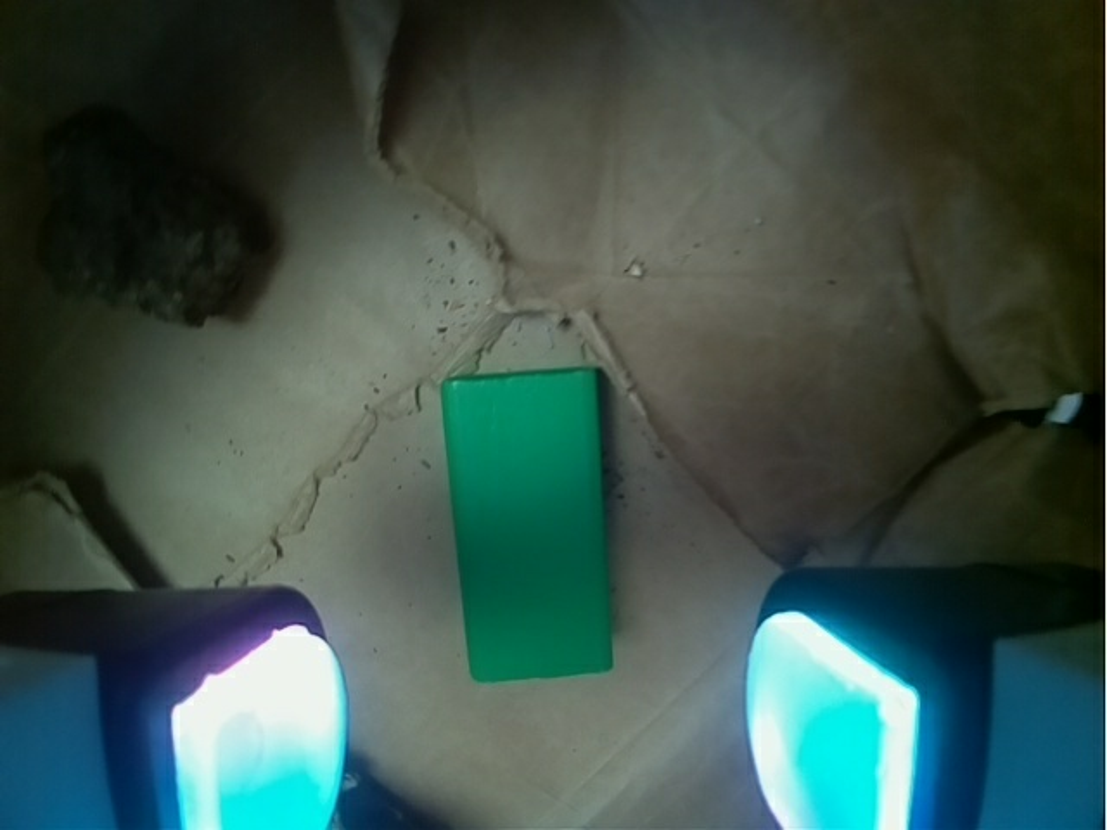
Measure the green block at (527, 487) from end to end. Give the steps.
True size ≈ 5.9 cm
Edge pixels: (519, 374), (541, 676)
Size in the image = √((541 − 519)² + (676 − 374)²) = 303 px
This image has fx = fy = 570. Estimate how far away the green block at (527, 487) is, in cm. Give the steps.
Distance from the camera = focal length × true size ÷ size in the image = 570 × 5.9 ÷ 303 = 11.1 cm
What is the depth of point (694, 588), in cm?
11.8
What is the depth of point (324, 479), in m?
0.12
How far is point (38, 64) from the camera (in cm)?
9.0
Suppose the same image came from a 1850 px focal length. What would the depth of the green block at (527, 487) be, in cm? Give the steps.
Distance from the camera = focal length × true size ÷ size in the image = 1850 × 5.9 ÷ 303 = 36.0 cm
